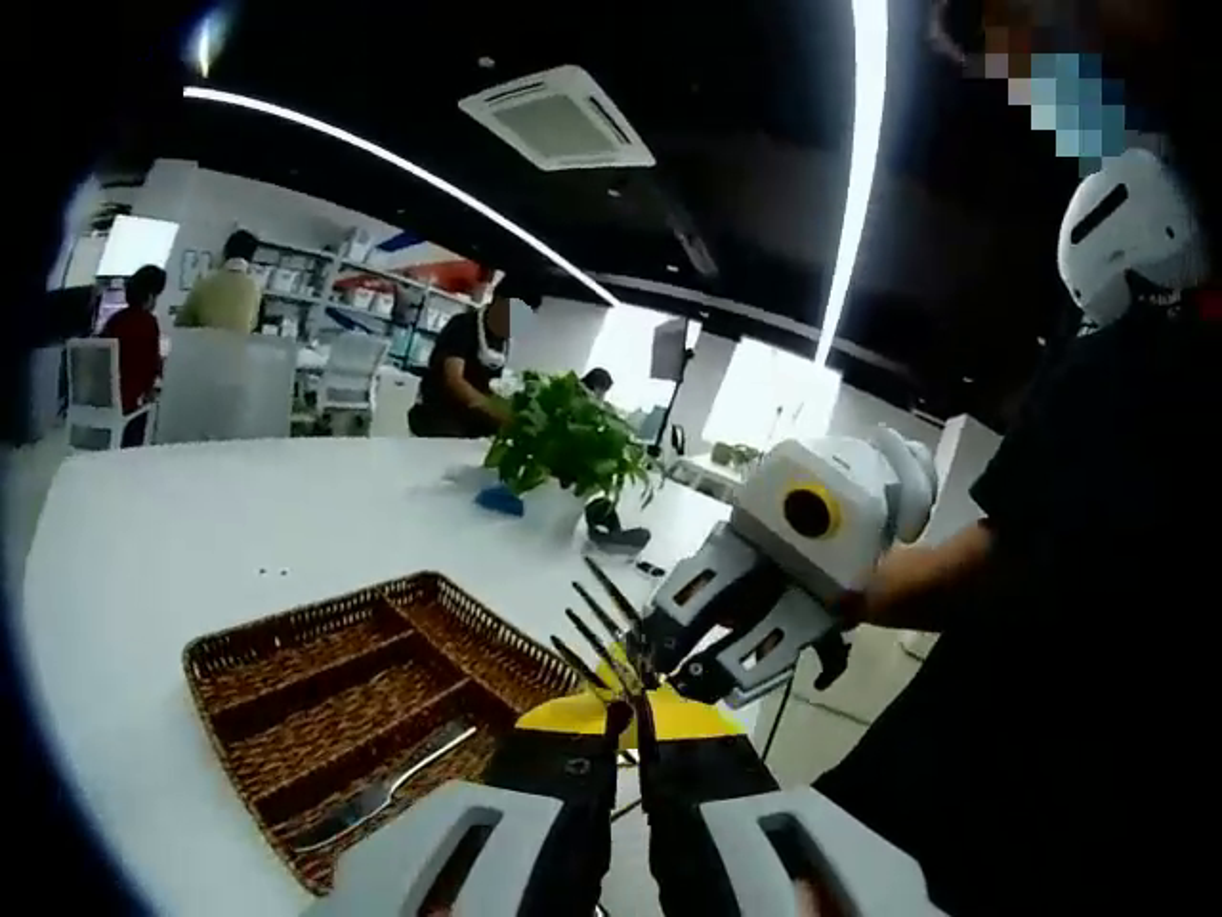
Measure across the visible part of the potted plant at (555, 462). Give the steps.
True size ≈ 25.6 cm
Edges: (518, 493), (615, 413)
Size in the image = √((615 - 518)² + (493 - 413)²) = 126 px
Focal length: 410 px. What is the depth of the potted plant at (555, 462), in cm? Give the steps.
Distance from the camera = focal length × true size / size in the image = 410 × 25.6 / 126 = 83.3 cm
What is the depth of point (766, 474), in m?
0.17
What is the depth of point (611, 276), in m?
4.92
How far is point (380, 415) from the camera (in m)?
2.17
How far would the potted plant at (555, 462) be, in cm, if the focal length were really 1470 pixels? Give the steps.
Distance from the camera = focal length × true size / size in the image = 1470 × 25.6 / 126 = 298.7 cm
